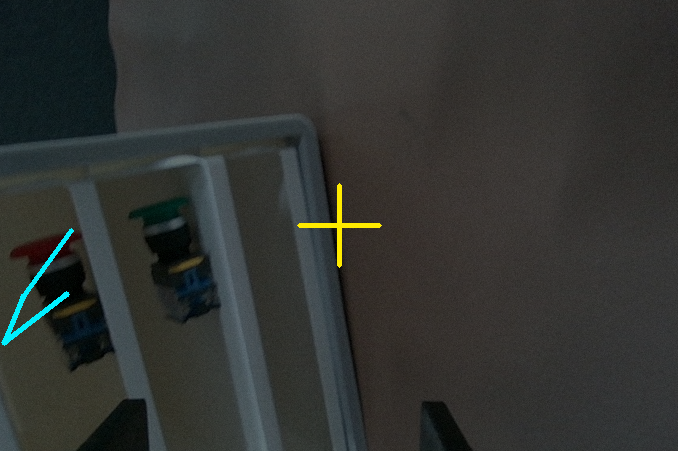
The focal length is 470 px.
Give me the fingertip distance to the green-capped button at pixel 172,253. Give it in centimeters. 16.5 cm.
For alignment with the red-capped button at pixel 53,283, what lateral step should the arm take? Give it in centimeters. Left by 13.9 cm.
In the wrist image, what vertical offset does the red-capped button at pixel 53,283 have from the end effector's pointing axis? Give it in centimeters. Up by 3.5 cm.
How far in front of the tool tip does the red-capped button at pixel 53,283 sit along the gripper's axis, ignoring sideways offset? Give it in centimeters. 10.2 cm.
